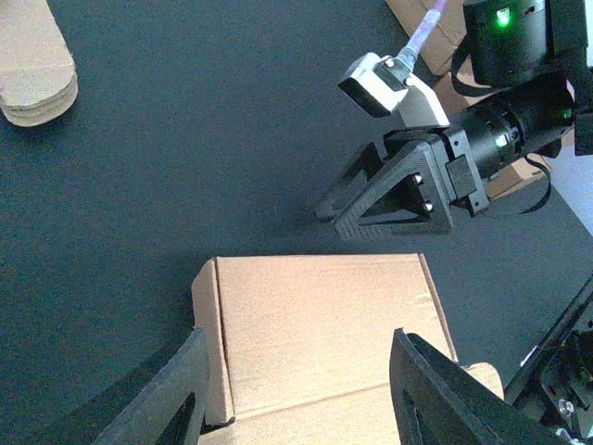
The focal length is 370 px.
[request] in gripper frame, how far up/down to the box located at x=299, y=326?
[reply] 3.3 inches down
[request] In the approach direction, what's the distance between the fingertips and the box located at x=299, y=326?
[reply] about 4.2 inches
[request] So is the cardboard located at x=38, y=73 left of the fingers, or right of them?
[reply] left
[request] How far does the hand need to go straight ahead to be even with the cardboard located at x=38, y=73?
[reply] about 8.5 inches
